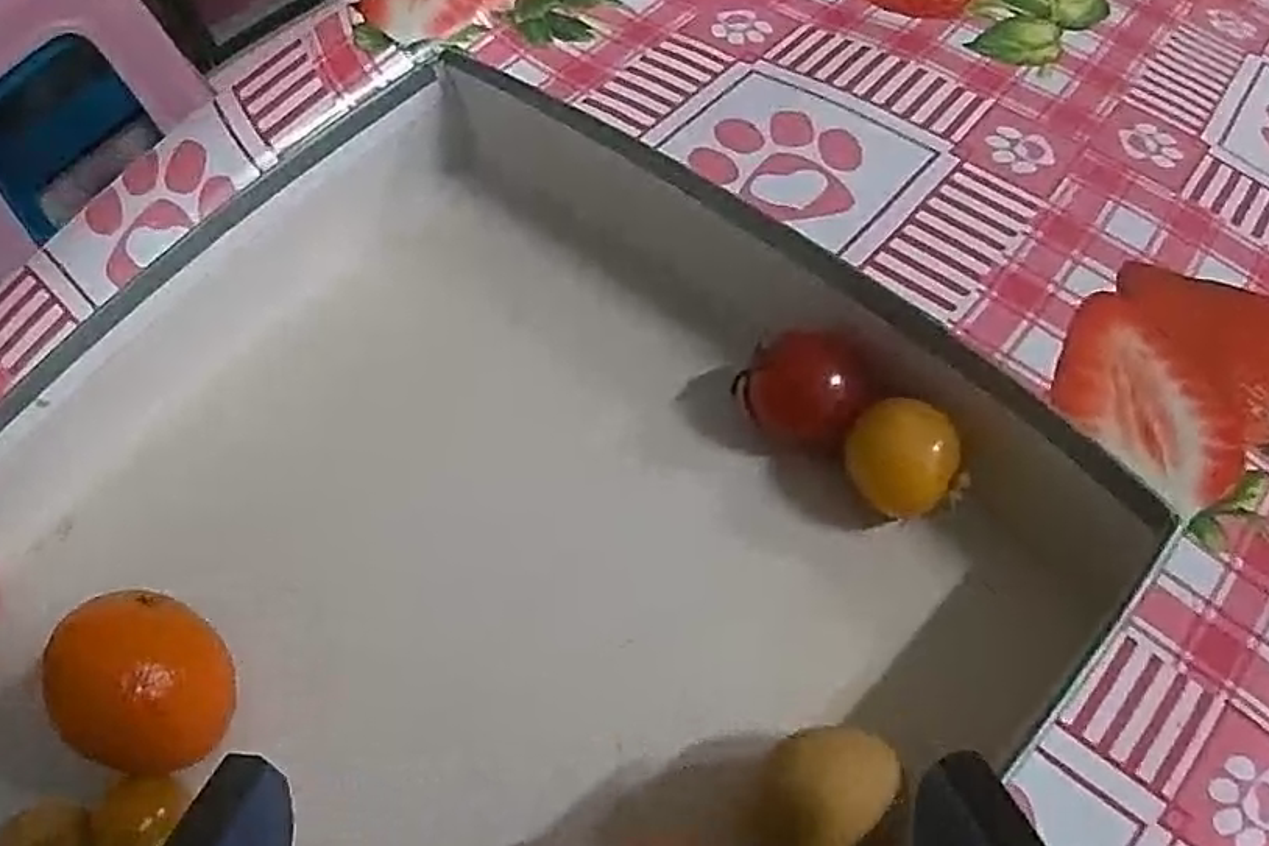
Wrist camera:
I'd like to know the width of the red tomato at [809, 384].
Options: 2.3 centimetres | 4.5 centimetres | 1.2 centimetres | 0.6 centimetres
2.3 centimetres
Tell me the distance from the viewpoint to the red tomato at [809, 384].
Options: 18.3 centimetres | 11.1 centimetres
18.3 centimetres
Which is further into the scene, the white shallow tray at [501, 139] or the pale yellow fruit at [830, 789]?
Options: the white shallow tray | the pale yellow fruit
the white shallow tray
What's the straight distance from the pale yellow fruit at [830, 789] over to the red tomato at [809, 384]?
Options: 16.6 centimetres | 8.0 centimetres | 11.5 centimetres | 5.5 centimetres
8.0 centimetres
